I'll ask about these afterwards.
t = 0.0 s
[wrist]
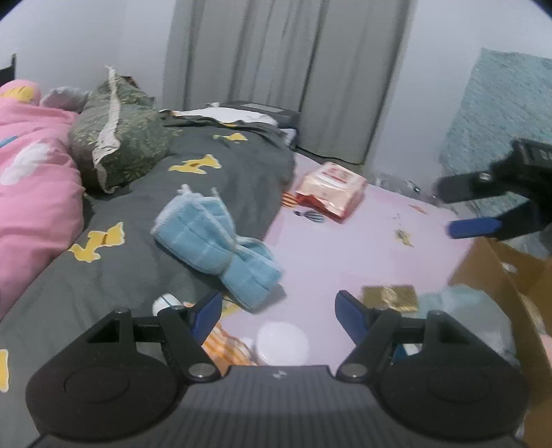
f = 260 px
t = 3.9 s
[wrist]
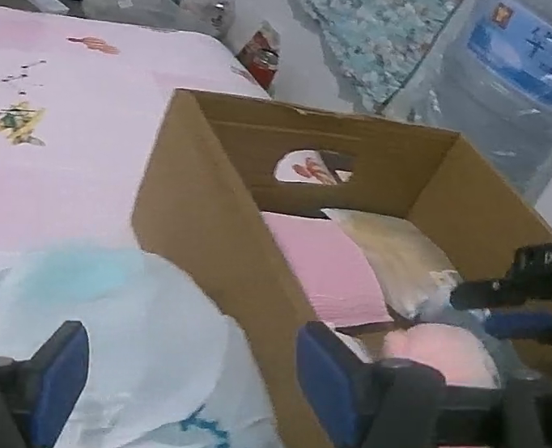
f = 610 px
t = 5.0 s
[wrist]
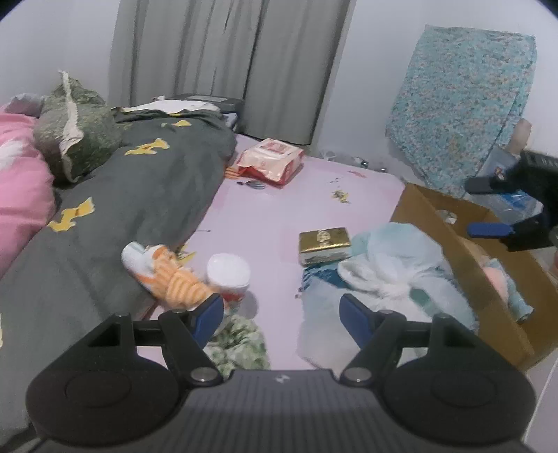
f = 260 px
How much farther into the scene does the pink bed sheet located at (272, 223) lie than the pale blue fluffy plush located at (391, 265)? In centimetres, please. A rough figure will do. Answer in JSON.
{"value_cm": 19}
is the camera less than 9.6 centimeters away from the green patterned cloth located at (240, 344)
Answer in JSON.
{"value": false}
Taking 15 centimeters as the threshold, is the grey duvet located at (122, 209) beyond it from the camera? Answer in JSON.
{"value": true}
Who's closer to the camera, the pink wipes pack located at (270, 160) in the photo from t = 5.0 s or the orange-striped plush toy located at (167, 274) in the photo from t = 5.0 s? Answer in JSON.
{"value": "orange-striped plush toy"}
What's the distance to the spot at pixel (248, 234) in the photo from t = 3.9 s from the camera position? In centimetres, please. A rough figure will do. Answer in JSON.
{"value_cm": 31}
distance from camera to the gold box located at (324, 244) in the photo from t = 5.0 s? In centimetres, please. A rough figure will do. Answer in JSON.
{"value_cm": 37}
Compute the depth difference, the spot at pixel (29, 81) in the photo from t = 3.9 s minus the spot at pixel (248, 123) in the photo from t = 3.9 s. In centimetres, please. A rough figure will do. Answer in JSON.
{"value_cm": 11}
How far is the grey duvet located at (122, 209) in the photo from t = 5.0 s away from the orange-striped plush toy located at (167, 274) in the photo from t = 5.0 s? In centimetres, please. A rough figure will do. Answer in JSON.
{"value_cm": 13}
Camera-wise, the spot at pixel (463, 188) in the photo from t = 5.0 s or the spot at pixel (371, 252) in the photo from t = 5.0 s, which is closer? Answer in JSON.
{"value": "spot at pixel (371, 252) in the photo from t = 5.0 s"}
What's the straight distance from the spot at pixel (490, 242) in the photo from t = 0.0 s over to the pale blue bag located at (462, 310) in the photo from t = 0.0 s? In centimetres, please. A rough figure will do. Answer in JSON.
{"value_cm": 23}
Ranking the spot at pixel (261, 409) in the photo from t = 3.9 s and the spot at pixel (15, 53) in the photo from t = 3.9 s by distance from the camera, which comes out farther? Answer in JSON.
{"value": "spot at pixel (15, 53) in the photo from t = 3.9 s"}
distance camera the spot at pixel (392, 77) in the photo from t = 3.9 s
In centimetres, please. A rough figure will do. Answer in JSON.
{"value_cm": 138}
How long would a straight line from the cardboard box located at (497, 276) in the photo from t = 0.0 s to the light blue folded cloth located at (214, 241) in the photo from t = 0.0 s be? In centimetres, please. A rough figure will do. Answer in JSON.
{"value_cm": 40}
